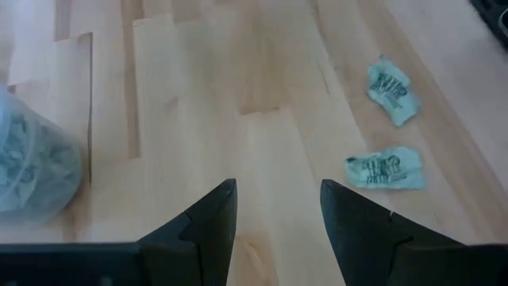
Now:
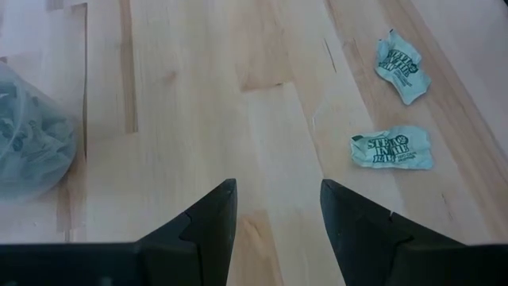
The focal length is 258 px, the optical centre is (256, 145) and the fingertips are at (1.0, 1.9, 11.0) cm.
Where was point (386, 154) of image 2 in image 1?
[379, 174]
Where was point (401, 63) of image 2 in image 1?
[391, 86]
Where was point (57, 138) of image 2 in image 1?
[63, 165]
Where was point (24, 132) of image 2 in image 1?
[33, 163]
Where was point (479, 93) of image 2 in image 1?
[467, 114]
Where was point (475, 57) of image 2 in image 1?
[462, 80]
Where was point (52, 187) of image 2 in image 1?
[58, 213]
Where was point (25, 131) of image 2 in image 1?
[34, 162]
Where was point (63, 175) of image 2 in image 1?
[69, 202]
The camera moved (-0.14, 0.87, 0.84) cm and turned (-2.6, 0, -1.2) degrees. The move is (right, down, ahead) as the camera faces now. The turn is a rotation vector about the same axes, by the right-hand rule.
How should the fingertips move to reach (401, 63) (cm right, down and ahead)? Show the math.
Same point in image 1: (391, 86)
Lens distortion: small, but the parallax is too slight for a reliable depth
Depth by eye ≈ 19.5 cm
Right of the camera ≈ 11.1 cm
Down from the camera ≈ -6.3 cm
From the fingertips = (right, down, depth) − fingertips = (11.1, -6.3, 19.5) − (1.0, 1.9, 11.0) = (10.1, -8.2, 8.5) cm
Between the fingers? no
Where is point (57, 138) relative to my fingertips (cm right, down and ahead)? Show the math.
Same point in image 1: (63, 165)
Lens distortion: small, but the parallax is too slight for a reliable depth
Depth by eye ≈ 18.3 cm
Right of the camera ≈ -14.3 cm
Down from the camera ≈ -0.5 cm
From the fingertips = (right, down, depth) − fingertips = (-14.3, -0.5, 18.3) − (1.0, 1.9, 11.0) = (-15.3, -2.4, 7.3) cm
Between the fingers? no
